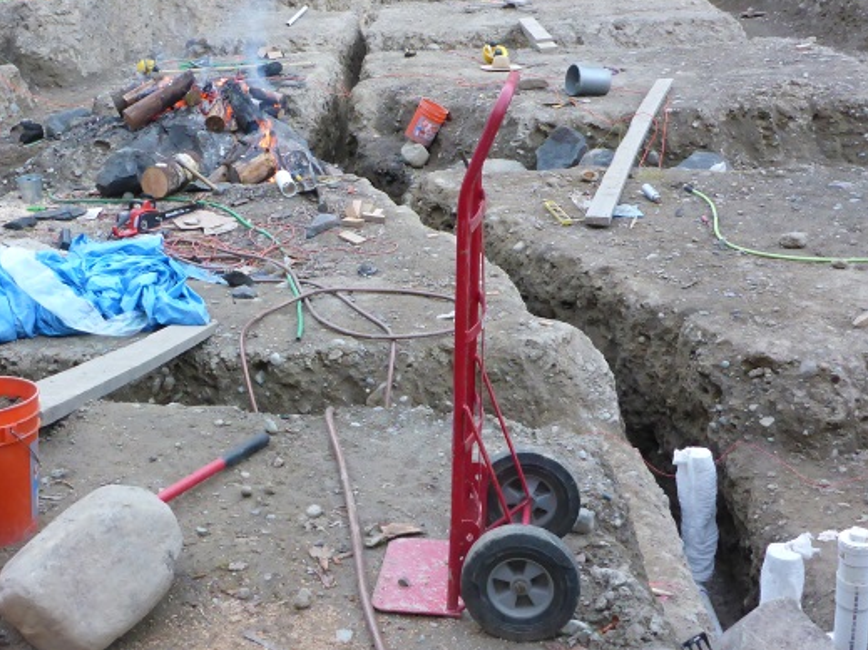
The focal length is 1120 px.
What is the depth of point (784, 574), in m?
4.855
